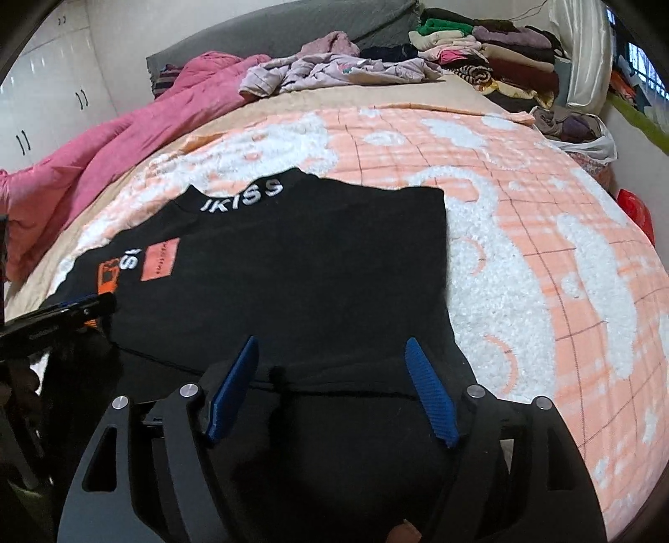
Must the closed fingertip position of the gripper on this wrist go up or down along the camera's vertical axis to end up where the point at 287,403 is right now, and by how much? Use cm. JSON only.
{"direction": "down", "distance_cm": 3.2}

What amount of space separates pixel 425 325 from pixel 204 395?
0.116 meters

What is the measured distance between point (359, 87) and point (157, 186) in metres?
0.650

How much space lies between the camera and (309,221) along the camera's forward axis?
206 millimetres

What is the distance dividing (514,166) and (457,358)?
0.294m

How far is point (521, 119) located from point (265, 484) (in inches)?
27.98

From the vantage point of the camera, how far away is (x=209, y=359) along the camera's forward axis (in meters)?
0.141

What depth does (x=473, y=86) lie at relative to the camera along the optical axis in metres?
0.947

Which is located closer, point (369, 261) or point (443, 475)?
point (443, 475)

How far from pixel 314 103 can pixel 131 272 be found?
565 mm

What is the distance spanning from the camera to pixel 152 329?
0.157 meters

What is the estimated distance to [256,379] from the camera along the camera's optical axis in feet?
0.434

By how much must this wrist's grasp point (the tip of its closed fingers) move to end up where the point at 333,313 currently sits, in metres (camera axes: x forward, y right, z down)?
(0.024, -0.001, -0.013)

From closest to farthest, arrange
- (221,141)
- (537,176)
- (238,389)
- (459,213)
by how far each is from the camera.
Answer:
(238,389), (459,213), (537,176), (221,141)

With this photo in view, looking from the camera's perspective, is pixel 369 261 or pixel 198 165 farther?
pixel 198 165

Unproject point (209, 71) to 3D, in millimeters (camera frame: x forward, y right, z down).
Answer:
(1076, -763, -1259)

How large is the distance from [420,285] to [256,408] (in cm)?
12.1

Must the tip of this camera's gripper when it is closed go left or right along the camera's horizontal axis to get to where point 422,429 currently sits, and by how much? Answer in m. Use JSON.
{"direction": "right", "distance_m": 0.043}

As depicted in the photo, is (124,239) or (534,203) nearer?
(534,203)

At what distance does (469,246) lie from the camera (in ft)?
0.593

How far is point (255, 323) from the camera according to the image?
15.6cm

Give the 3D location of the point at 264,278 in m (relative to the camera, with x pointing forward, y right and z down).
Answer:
(0.176, -0.048, 0.003)

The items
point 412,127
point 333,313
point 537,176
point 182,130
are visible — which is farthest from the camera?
point 182,130

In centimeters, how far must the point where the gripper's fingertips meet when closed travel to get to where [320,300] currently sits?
3.7

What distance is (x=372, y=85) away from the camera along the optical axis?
644 mm

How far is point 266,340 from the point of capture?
0.147m

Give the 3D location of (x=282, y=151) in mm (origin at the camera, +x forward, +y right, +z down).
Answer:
(336, -72, -177)
